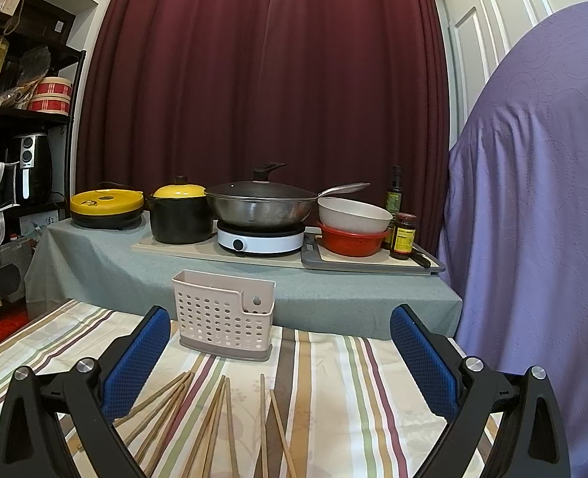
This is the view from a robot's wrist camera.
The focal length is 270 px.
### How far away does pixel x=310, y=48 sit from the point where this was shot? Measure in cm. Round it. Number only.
91

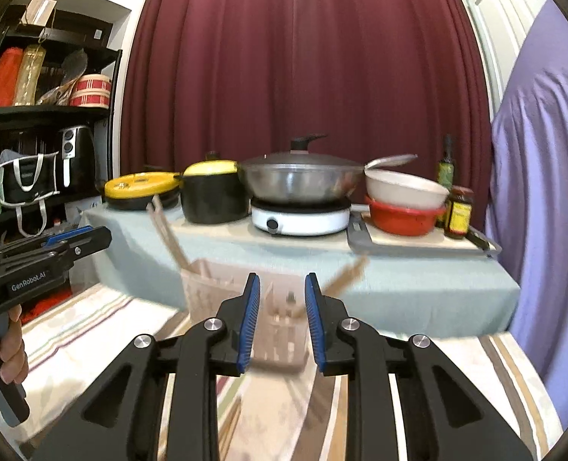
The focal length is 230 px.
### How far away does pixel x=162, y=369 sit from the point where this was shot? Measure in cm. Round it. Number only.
6

